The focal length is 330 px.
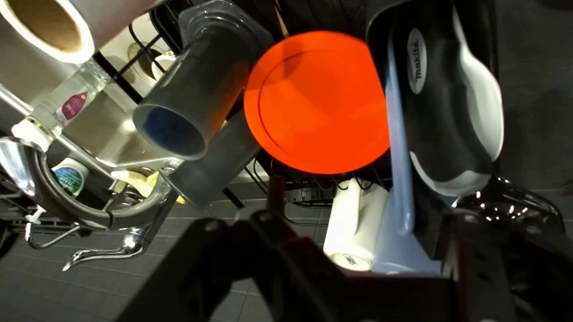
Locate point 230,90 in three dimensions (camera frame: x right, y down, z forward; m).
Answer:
(-0.051, -0.064, 0.297)

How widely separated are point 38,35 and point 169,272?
0.168 meters

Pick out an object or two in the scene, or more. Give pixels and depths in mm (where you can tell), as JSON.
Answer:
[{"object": "long blue handle", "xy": [400, 156]}, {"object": "dark thing labelled Makita", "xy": [429, 116], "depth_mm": 181}, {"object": "upside-down white mug", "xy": [344, 227], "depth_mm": 425}, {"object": "grey cup", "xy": [197, 90], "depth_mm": 267}]

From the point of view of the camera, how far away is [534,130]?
36.9 centimetres

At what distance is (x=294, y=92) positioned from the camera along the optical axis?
1.105ft

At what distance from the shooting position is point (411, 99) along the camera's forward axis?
0.637 ft

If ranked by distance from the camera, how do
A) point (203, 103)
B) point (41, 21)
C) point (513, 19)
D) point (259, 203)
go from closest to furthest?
1. point (41, 21)
2. point (203, 103)
3. point (513, 19)
4. point (259, 203)

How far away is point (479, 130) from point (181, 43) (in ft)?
1.059

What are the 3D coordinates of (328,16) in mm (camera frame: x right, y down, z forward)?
(39, -136, 307)

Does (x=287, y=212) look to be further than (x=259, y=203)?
No

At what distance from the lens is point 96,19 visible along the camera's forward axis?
164 millimetres

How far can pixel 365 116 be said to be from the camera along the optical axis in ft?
1.082

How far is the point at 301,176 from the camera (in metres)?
0.443

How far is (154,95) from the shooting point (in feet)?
0.840

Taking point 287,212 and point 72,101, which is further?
point 72,101

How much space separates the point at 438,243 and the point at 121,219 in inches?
22.67

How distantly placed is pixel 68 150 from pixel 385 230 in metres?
0.814

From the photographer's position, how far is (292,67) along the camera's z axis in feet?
1.047
